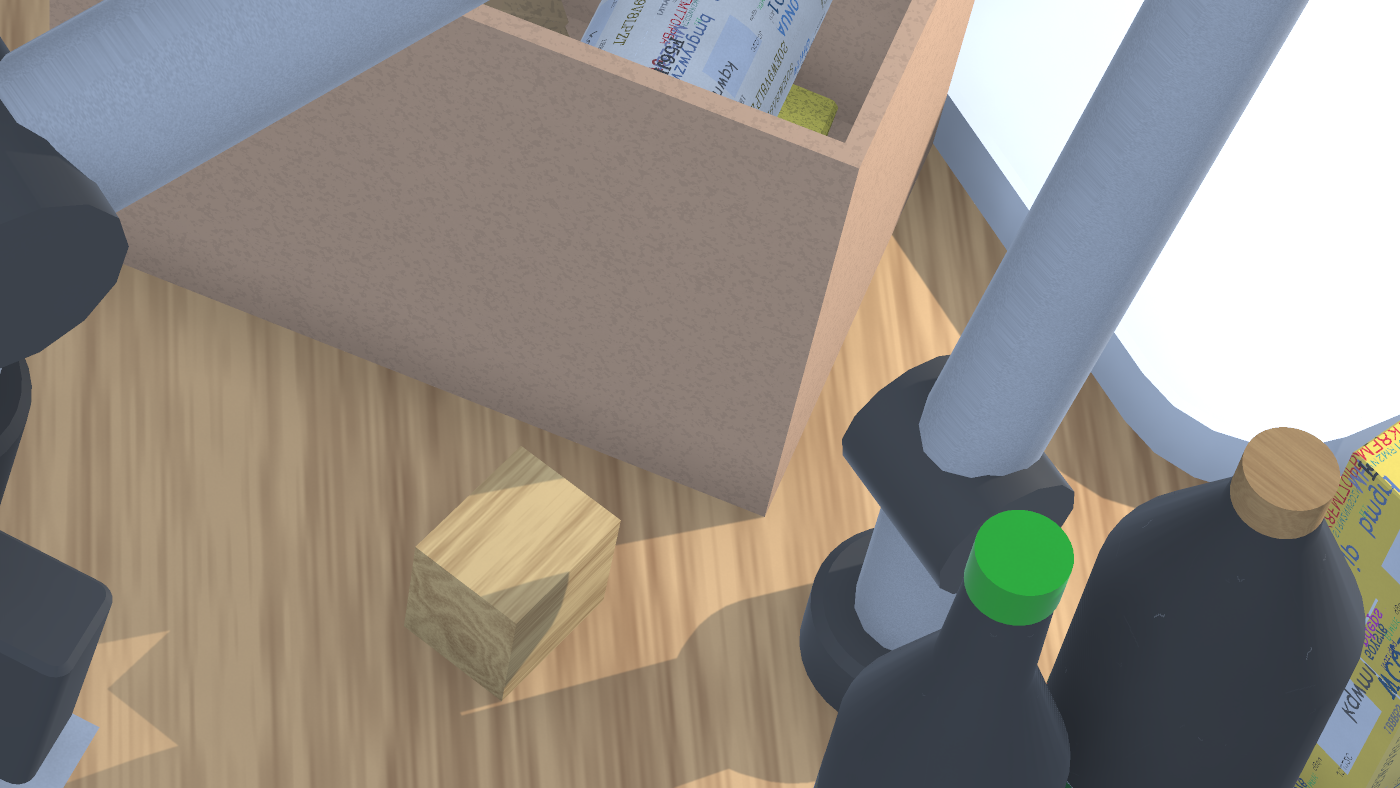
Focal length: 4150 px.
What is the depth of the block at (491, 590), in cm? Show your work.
Actual size ≈ 8.1 cm
Opposite edges: (434, 648), (587, 495)
Size in the image = √((587 - 434)² + (648 - 495)²) = 216 px
Depth = focal length · actual size / size in the image = 4150 · 8.1 / 216 = 155.6 cm
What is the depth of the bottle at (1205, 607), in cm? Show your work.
Actual size ≈ 8.9 cm
Opposite edges: (1077, 607), (1363, 607)
Size in the image = 1363 - 1077 = 286 px
Depth = focal length · actual size / size in the image = 4150 · 8.9 / 286 = 129.1 cm
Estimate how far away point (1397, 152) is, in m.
1.72
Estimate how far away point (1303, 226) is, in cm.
169.2
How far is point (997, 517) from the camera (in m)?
1.23
